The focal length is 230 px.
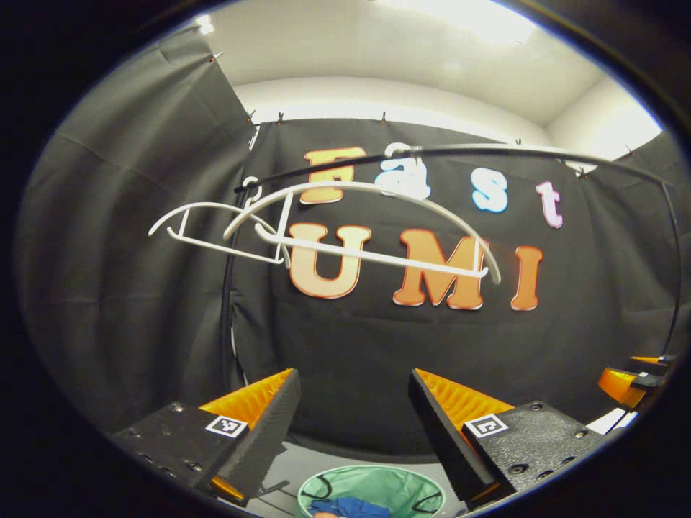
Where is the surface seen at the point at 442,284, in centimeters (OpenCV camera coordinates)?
(36.0, 10.8, 80.3)

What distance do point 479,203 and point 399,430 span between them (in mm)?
1210

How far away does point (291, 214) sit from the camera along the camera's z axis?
94.5cm

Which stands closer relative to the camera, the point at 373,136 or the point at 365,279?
the point at 365,279

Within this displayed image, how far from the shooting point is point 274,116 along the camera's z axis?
1.09 m

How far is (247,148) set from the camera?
1042mm

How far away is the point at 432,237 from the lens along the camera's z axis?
0.84 m

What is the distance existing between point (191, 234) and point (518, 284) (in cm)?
133.2

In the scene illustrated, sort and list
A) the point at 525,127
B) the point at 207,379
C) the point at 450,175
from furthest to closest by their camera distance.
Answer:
1. the point at 525,127
2. the point at 450,175
3. the point at 207,379

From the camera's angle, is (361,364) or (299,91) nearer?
(361,364)

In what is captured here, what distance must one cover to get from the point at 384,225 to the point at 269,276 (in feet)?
1.78

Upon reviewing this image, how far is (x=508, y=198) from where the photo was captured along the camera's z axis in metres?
0.84

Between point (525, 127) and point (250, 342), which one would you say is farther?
point (525, 127)

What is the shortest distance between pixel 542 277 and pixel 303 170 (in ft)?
3.49

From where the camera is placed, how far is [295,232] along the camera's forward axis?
0.92 metres

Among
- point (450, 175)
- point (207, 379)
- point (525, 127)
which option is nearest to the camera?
point (207, 379)

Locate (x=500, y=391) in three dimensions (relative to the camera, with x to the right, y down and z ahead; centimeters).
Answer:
(69.0, 67.9, 69.8)

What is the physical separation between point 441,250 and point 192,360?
1117mm

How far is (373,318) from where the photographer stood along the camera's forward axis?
0.83 meters

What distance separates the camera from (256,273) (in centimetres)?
96.2

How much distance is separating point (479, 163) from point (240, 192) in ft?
3.43

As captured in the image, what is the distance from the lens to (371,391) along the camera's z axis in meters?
0.80

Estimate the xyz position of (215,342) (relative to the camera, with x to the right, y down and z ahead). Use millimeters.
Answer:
(-551, 390, 801)
